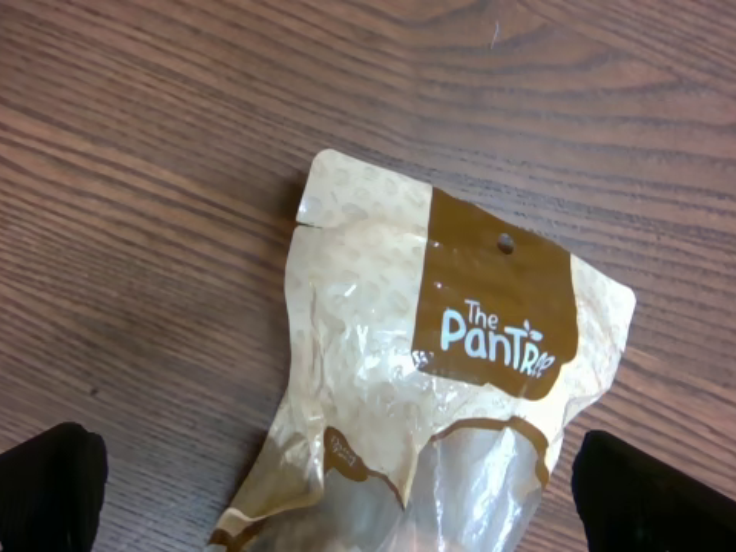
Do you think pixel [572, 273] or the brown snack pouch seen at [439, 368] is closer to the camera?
the brown snack pouch seen at [439, 368]
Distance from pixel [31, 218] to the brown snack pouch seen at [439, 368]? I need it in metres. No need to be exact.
I'd say 0.17 m.
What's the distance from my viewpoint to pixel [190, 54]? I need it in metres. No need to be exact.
Its depth is about 0.20 m.
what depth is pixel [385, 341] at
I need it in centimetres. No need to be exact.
15 cm, roughly.
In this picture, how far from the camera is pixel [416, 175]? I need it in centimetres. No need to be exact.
That's 21 cm.
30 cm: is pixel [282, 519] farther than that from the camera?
No.
